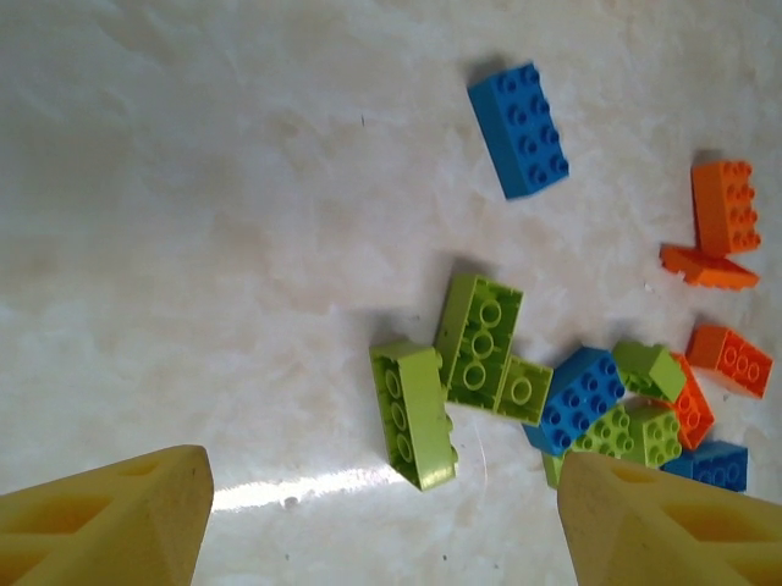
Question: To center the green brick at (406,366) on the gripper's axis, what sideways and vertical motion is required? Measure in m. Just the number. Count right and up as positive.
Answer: (0.009, -0.047)

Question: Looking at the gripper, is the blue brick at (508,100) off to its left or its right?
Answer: right

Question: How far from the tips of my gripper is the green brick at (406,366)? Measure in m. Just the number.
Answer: 0.116

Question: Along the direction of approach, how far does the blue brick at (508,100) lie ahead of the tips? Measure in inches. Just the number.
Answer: 7.6

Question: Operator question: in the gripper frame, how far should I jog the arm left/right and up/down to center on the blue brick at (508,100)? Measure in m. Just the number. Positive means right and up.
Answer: (0.061, 0.055)

